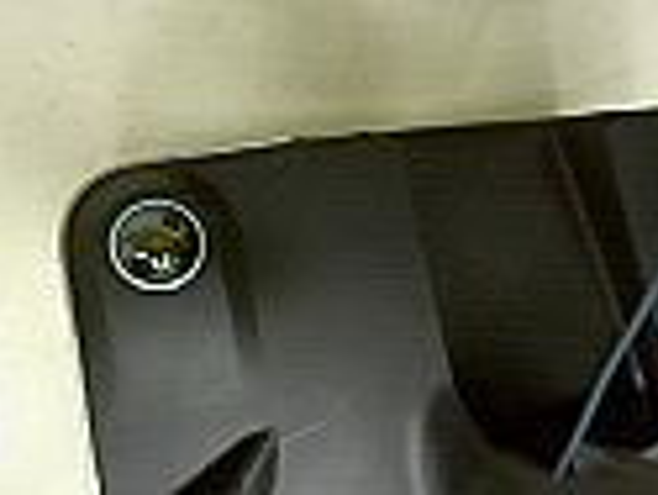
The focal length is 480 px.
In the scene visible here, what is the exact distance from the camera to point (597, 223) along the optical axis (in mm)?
406

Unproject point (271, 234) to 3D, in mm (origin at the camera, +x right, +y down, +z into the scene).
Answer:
(-36, -8, 304)

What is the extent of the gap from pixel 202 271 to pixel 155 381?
0.224 feet

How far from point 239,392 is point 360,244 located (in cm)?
11.9

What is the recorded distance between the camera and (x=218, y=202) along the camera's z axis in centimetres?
29.6

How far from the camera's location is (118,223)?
27.2 centimetres

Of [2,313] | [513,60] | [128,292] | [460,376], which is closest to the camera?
[128,292]

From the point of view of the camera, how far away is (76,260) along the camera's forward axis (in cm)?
27.1

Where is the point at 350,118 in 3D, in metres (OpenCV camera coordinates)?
(0.028, -0.169, 0.622)

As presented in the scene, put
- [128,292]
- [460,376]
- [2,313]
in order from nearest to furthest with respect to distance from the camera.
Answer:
[128,292]
[460,376]
[2,313]

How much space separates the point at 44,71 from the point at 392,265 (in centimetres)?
45.4

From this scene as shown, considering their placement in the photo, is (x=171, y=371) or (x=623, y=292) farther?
(x=623, y=292)

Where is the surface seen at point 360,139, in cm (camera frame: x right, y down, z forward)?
(2.2, -7.4, 32.8)

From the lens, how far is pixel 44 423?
51.6cm

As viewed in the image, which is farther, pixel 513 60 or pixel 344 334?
pixel 513 60

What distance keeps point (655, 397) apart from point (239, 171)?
367 millimetres

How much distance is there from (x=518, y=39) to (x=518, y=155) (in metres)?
0.39

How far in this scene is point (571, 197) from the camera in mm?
420

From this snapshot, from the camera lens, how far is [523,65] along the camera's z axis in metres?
0.71

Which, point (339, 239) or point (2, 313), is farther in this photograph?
point (2, 313)

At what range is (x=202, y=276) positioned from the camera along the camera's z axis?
28.9 centimetres

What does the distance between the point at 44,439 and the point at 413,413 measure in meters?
0.42

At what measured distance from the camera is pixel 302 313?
0.30 m
